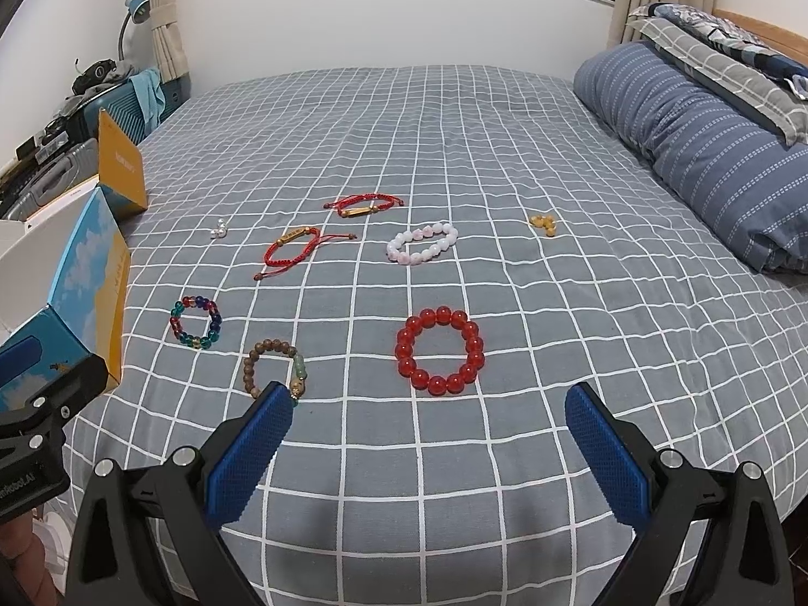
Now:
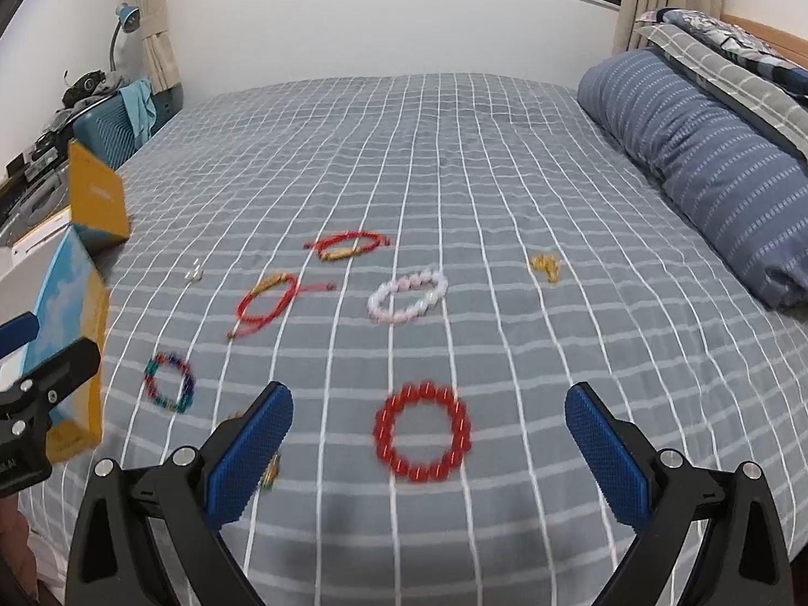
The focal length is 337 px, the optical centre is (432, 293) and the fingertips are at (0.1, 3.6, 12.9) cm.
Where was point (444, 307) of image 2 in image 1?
[455, 252]
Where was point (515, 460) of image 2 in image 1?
[524, 379]
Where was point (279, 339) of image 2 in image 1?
[305, 279]
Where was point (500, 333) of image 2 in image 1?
[505, 274]
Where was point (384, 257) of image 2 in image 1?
[399, 214]
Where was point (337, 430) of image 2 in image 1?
[361, 352]
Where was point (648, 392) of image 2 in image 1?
[642, 327]
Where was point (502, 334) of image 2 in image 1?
[507, 275]
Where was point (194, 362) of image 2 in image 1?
[221, 303]
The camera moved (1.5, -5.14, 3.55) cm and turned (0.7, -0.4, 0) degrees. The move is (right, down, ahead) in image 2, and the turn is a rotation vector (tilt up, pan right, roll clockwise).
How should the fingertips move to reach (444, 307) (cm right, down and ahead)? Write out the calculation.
Match in image 1: (455, 252)
Lens distortion: small
Without the rotation = (455, 252) rotated by (-0.7, 0.4, 0) degrees = (457, 256)
Shift in y = 256 - 307 = -51 px
Pixels from centre = 256 - 293 = -37 px
Depth = (focal length * move down - pixels from centre * move ahead) / shift = (337 * (-5.14) - (-37) * 3.55) / (-51) = (-1732.18 - (-131.35)) / (-51) = -1600.83 / (-51) = 31.4 cm
Right of the camera = (x - centre x) * depth / focal length = (444 - 432) * 31.4 / 337 = 1.1 cm
Down from the camera = (y - centre y) * depth / focal length = (307 - 293) * 31.4 / 337 = 1.3 cm
From the fingertips = (right, down, depth) - fingertips = (1.1, 1.3, 31.4) - (0.1, 3.6, 12.9) = (1.0, -2.3, 18.5) cm
Would closing now pinch that exact spot? no
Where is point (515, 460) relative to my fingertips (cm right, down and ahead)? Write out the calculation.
Match in image 1: (524, 379)
Lens distortion: too large to triangulate
Estimated depth: about 21.2 cm
Right of the camera: about 5.9 cm
Down from the camera: about 11.8 cm
From the fingertips = (right, down, depth) - fingertips = (5.9, 11.8, 21.2) - (0.1, 3.6, 12.9) = (5.8, 8.2, 8.3) cm
Would closing now pinch that exact spot? no
